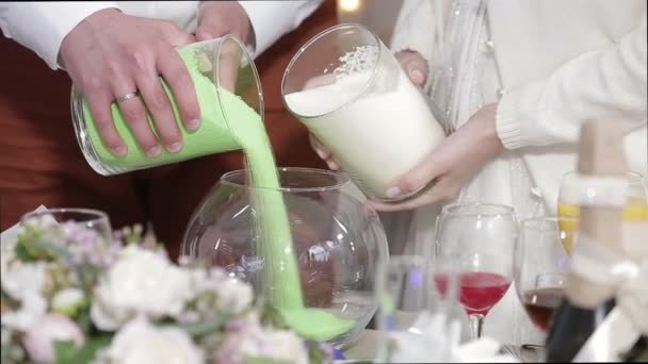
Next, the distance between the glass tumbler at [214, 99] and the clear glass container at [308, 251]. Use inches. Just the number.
7.3
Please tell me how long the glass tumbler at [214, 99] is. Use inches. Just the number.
7.9
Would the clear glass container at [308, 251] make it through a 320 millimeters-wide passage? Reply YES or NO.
YES
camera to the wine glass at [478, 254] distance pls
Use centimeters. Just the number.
146.1
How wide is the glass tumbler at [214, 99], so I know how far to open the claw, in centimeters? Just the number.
11.5
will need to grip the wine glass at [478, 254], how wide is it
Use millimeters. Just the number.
77
